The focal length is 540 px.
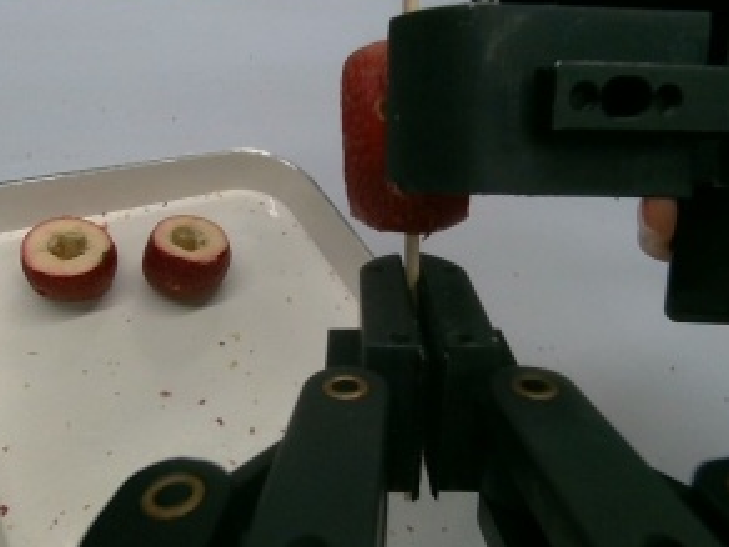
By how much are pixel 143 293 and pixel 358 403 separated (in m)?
0.152

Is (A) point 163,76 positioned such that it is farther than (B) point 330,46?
No

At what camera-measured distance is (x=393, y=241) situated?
0.262 m

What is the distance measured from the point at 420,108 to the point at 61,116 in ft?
0.810

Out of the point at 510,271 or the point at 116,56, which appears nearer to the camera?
the point at 510,271

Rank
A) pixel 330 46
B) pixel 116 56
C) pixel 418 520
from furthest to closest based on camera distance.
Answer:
pixel 330 46 → pixel 116 56 → pixel 418 520

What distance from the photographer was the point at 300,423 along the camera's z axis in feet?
0.207

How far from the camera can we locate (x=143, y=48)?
309 millimetres

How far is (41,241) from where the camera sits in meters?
0.176

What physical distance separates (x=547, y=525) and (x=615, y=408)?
0.201m

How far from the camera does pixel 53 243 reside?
17.8cm

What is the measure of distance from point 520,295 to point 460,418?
19.9 centimetres

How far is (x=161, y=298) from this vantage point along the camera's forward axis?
197 mm

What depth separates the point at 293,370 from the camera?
0.634 ft

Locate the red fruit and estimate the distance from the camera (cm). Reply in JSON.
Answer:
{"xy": [365, 141], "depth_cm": 8.2}

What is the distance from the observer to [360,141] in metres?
0.083

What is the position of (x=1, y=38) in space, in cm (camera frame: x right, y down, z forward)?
(-18.9, -12.2, 27.5)

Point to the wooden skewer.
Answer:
[410, 261]

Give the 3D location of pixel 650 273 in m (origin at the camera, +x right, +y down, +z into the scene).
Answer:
(0.161, 0.000, 0.308)
